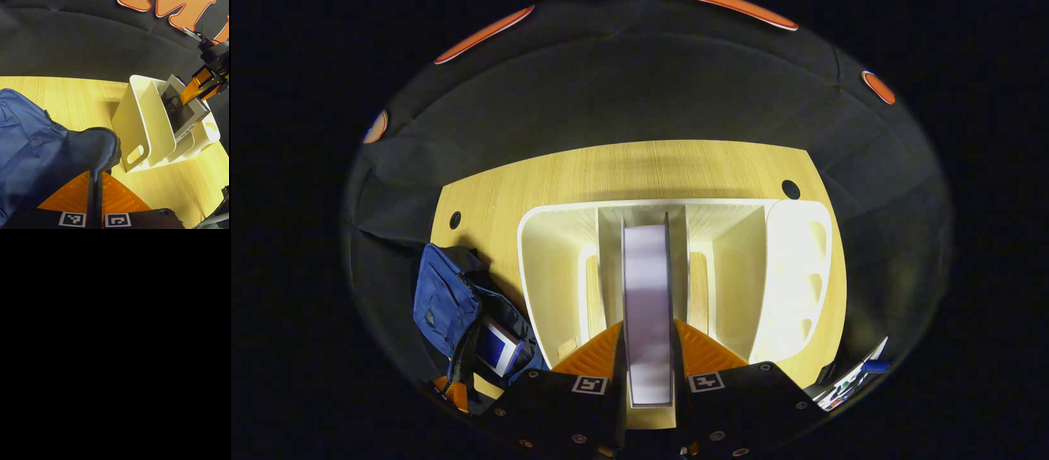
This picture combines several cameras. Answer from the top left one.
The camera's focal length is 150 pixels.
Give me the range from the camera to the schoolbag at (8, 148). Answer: About 22.9 centimetres.
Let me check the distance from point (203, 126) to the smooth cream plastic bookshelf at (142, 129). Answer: About 25.2 centimetres.
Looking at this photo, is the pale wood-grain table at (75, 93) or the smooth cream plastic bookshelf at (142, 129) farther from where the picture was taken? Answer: The pale wood-grain table.
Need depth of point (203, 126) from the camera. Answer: About 42.6 centimetres.
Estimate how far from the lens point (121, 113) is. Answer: About 44.3 centimetres.
